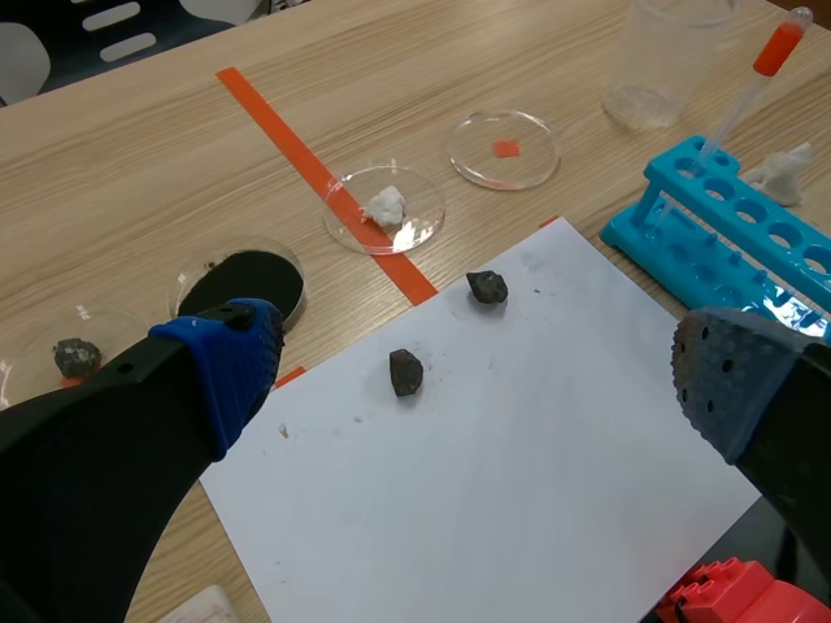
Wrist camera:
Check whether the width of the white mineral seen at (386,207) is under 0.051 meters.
yes
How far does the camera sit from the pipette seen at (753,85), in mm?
roughly 264 millimeters
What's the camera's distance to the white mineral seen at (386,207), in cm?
roughly 36.9 centimeters
